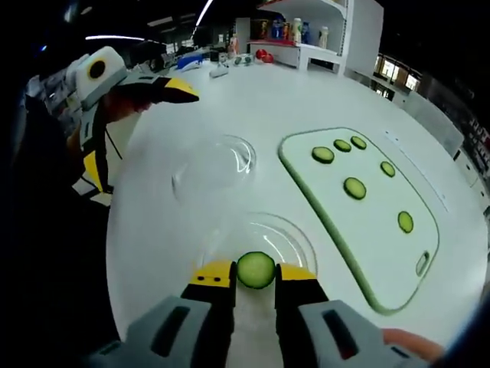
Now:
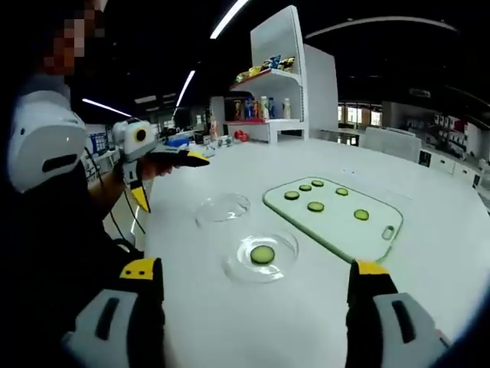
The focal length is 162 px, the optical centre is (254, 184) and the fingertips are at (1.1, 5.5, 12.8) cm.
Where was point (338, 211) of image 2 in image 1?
[380, 206]
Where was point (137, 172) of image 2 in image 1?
[94, 124]
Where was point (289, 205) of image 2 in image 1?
[316, 174]
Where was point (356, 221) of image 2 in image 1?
[398, 231]
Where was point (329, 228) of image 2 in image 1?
[365, 235]
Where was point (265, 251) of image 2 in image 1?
[260, 265]
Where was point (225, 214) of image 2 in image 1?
[219, 171]
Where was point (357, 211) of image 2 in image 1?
[402, 214]
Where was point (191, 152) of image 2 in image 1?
[171, 82]
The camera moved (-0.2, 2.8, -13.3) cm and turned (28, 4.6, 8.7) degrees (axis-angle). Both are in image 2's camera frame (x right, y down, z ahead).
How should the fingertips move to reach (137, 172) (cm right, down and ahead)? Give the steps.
In image 1: (94, 124)
Lens distortion: too large to triangulate
Depth ≈ 23.6 cm
Right of the camera ≈ -21.1 cm
Down from the camera ≈ -2.1 cm
Offset = (right, down, depth) − fingertips = (-21.1, -2.1, 23.6) − (1.1, 5.5, 12.8) = (-22.2, -7.6, 10.8) cm
Would closing now pinch that exact spot? no
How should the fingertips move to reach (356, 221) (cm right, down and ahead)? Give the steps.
In image 1: (398, 231)
Lens distortion: large, but it mostly cancels out here
Corrected for the turn = (398, 231) rotated by (-28, -4.6, -8.7) degrees = (423, 301)
Disparity in y = 301 − 221 = 80 px
Pixels from centre = 301 − 184 = 117 px
Depth = (focal length × move down − pixels from centre × move ahead) ÷ disparity = (162 × 2.8 − 117 × (-13.3)) ÷ 80 = (453.6 − (-1556.1)) ÷ 80 = 2009.7 ÷ 80 = 25.1 cm
Right of the camera ≈ 19.0 cm
Down from the camera ≈ 6.8 cm
Offset = (right, down, depth) − fingertips = (19.0, 6.8, 25.1) − (1.1, 5.5, 12.8) = (17.9, 1.3, 12.3) cm
Would closing now pinch that exact spot? no
